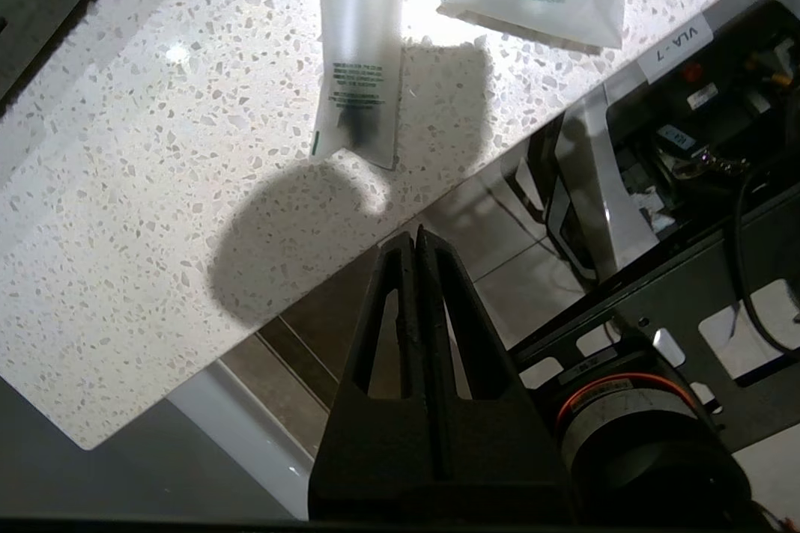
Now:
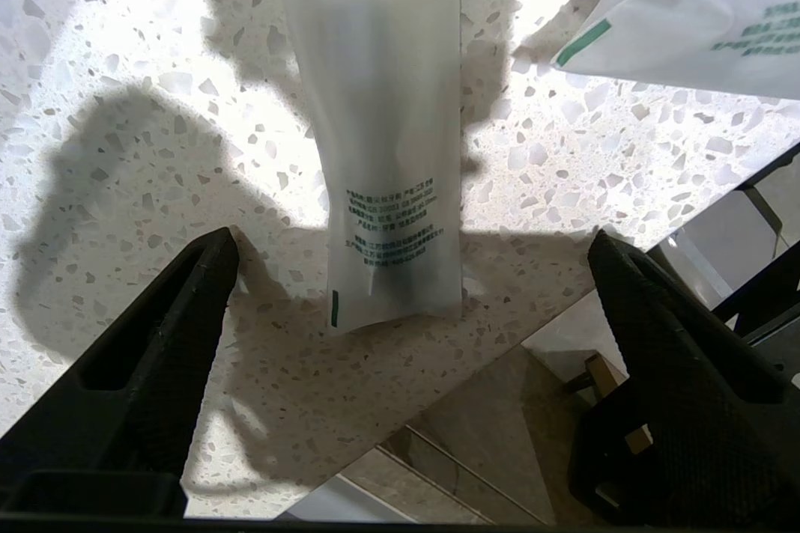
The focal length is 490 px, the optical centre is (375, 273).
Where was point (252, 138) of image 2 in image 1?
[287, 37]
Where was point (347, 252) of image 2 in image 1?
[327, 103]
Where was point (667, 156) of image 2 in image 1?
[519, 83]
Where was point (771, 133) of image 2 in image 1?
[578, 78]
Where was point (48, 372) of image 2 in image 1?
[124, 181]
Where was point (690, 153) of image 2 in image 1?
[533, 84]
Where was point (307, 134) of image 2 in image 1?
[318, 39]
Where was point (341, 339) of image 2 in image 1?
[317, 182]
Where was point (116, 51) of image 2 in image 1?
out of view
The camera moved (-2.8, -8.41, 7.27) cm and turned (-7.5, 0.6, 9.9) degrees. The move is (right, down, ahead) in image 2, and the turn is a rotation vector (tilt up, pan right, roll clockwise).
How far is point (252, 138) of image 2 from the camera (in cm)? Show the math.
Same point in image 1: (287, 37)
Lens distortion: small
Corrected for the turn = (287, 37) rotated by (7.5, -0.6, -9.9) degrees = (227, -27)
Parallax in y = -27 - 138 = -165 px
Pixels from centre = -27 - 273 = -300 px
Depth = (focal length * move down - pixels from centre * move ahead) / parallax = (490 * (-8.41) - (-300) * 7.27) / (-165) = (-4120.9 - (-2181)) / (-165) = -1939.9 / (-165) = 11.8 cm
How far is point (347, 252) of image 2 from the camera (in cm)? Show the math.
Same point in image 1: (327, 103)
Lens distortion: small
Corrected for the turn = (327, 103) rotated by (7.5, -0.6, -9.9) degrees = (283, 39)
Parallax in y = 39 - 252 = -213 px
Pixels from centre = 39 - 273 = -234 px
Depth = (focal length * move down - pixels from centre * move ahead) / parallax = (490 * (-8.41) - (-234) * 7.27) / (-213) = (-4120.9 - (-1701.18)) / (-213) = -2419.72 / (-213) = 11.4 cm
